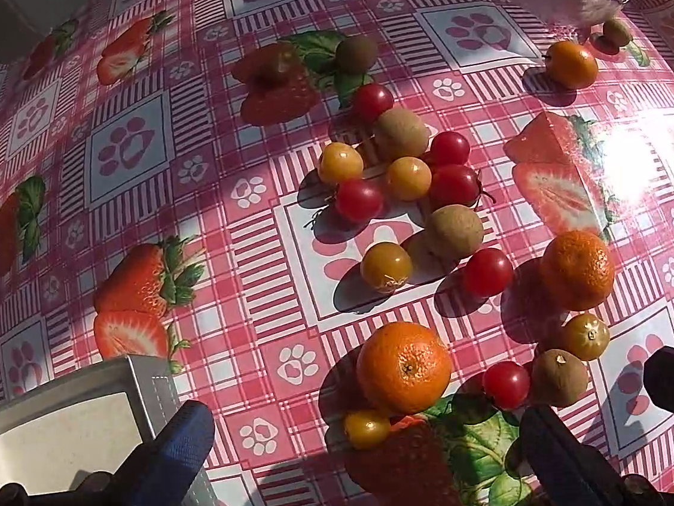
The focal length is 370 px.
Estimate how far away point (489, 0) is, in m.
0.211
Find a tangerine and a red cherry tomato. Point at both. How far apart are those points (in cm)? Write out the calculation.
Tangerine: at (402, 368), depth ≈ 13.9 cm
Red cherry tomato: at (505, 381), depth ≈ 14.9 cm
Offset across the image ≈ 4.7 cm
Depth offset = 14.9 - 13.9 = 1.0 cm
Total distance = √(offset across the image² + depth offset²) = √(4.7² + 1.0²) = 4.8 cm
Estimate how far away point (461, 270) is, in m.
0.178
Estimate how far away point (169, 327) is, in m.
0.179
